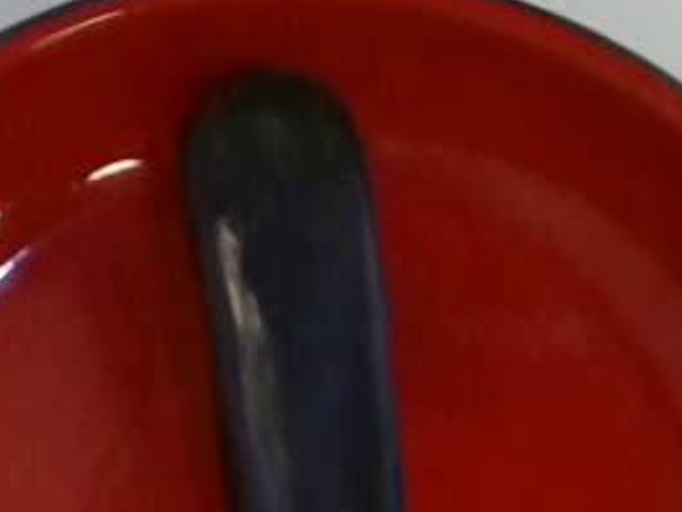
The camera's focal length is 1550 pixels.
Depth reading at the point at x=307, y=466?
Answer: About 291 millimeters
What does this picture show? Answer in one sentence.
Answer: A long, dark, glossy object with a rounded end is seen against a shiny red round dish with a dark rim.
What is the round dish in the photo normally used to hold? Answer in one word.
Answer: Food
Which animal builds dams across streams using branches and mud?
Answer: The beaver
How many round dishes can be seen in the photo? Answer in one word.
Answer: One
